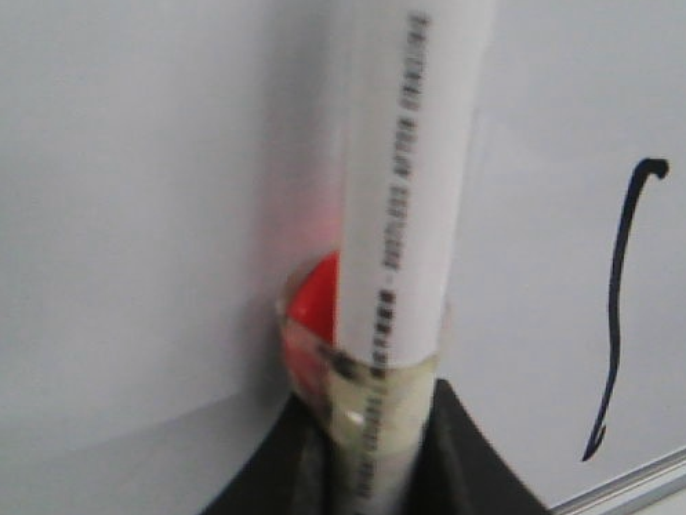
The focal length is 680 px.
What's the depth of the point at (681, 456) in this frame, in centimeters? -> 23.5 cm
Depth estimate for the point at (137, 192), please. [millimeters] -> 95 mm
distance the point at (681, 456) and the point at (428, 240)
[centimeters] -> 19.1 cm
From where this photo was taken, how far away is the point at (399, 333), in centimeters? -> 9.9 cm
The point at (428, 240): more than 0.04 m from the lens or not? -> yes
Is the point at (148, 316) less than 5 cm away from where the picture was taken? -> no
